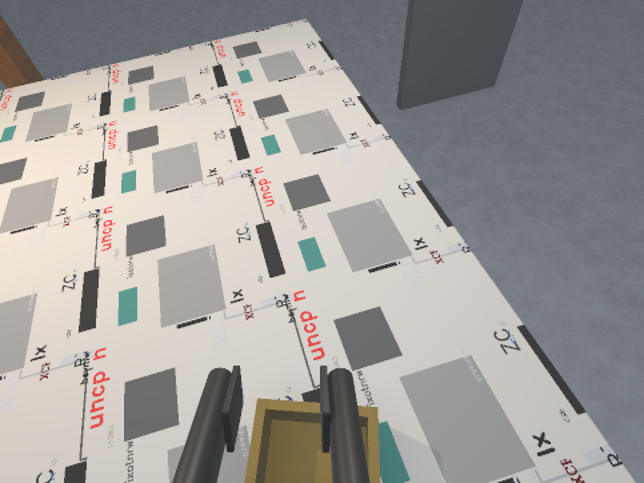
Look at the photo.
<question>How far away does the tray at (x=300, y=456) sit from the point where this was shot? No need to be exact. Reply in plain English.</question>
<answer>Estimated at 30 centimeters.</answer>
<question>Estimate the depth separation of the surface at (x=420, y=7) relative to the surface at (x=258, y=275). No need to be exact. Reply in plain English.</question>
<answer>Around 102 centimeters deeper.</answer>
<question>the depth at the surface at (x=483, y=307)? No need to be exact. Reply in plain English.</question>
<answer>38 centimeters, roughly.</answer>
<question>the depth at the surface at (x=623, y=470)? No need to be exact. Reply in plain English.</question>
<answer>I'd estimate 29 centimeters.</answer>
